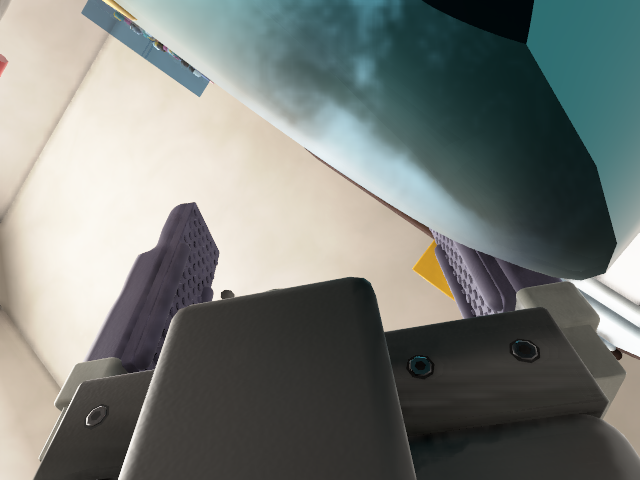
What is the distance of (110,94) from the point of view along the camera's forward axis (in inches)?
86.71

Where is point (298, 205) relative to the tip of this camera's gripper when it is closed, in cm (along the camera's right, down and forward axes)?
(-9.4, -14.3, 156.7)

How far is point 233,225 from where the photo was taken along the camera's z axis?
6.010ft

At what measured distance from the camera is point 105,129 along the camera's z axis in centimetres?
218.9

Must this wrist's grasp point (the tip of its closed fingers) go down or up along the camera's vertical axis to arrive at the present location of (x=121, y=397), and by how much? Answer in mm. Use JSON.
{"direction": "down", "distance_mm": 44}

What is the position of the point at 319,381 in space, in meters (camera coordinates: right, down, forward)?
(0.000, 0.016, 0.044)

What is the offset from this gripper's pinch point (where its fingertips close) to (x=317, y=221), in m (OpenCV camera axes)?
(-0.008, -0.068, 1.527)

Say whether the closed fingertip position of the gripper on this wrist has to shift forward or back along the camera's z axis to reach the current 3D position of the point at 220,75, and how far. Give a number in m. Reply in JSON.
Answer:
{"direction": "back", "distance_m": 0.067}

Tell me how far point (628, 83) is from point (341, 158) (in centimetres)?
6.6

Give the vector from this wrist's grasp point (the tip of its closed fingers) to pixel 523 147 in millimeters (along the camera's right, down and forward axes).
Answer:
(15, 8, -135)

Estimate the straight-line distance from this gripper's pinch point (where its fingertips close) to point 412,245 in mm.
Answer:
1427

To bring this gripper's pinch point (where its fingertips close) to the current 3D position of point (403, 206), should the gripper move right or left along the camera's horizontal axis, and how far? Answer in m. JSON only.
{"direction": "right", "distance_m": 0.023}

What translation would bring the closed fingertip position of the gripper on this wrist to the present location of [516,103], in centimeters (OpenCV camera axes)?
(1.3, 0.6, -13.8)

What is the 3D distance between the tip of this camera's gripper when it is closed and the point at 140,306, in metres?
0.076

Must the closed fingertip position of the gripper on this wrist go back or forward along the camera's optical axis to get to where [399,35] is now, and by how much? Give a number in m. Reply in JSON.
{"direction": "back", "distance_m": 0.139}

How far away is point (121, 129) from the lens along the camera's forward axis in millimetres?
2146

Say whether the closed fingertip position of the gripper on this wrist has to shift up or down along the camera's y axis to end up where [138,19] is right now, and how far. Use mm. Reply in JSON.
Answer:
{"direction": "up", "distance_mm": 43}

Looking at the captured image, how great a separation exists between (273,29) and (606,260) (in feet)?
0.119

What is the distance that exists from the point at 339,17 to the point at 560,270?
4.7 cm

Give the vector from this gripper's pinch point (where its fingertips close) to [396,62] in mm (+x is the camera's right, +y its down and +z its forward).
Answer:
(7, 3, -136)
